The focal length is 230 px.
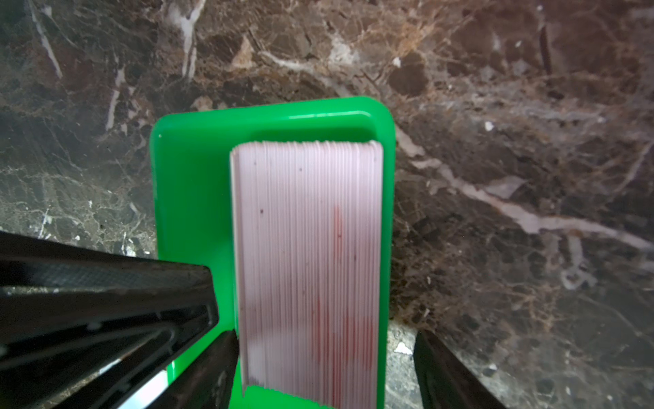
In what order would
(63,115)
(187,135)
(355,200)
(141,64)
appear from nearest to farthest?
(355,200)
(187,135)
(141,64)
(63,115)

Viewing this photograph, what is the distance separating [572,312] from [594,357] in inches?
0.73

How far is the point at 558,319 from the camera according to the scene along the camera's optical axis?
95 millimetres

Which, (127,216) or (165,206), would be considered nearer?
(165,206)

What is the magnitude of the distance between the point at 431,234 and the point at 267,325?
7.8 cm

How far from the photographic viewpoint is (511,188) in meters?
0.094

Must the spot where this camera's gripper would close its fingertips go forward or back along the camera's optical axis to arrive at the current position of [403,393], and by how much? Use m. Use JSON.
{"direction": "forward", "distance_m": 0.022}

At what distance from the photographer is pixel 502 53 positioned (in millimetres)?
91

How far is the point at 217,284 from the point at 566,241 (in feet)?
0.507

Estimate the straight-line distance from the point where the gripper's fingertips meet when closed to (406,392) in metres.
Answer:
0.058

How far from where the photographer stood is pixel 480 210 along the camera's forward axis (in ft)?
0.322

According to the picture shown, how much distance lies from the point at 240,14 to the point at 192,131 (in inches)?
2.89

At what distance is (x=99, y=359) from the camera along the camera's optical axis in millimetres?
84

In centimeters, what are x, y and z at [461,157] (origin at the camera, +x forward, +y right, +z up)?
(9.8, 5.9, 2.2)

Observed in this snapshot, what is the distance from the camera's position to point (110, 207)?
16.1 cm

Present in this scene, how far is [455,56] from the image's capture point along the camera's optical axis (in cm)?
9.5

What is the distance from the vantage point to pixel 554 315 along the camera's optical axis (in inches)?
3.73

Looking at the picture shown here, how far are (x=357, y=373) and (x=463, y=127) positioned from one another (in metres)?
0.098

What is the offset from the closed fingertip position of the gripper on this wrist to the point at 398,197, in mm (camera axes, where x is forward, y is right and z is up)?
(13, 36, 57)

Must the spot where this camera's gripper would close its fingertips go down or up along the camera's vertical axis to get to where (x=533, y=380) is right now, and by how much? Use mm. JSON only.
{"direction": "down", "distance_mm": 18}

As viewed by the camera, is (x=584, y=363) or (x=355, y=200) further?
(x=584, y=363)

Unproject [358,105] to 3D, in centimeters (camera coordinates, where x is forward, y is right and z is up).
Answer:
(6.8, 1.0, 2.9)

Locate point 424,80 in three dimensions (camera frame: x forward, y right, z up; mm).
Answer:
(99, 43, 53)

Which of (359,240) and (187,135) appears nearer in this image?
(359,240)

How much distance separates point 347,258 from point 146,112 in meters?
0.156

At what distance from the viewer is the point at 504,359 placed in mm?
102

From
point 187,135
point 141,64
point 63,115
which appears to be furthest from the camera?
point 63,115
